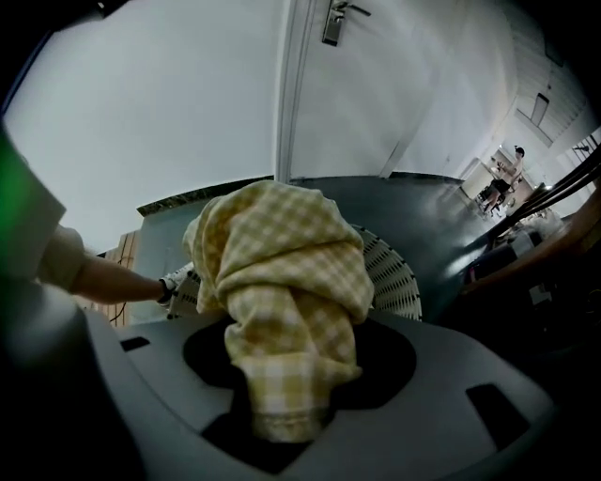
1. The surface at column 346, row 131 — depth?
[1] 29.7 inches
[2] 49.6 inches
[1]
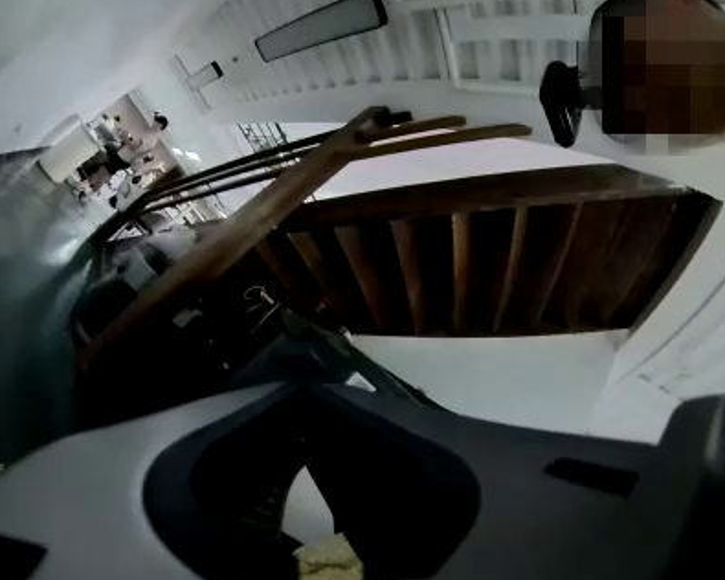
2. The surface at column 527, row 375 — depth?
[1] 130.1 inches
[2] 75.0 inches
[2]
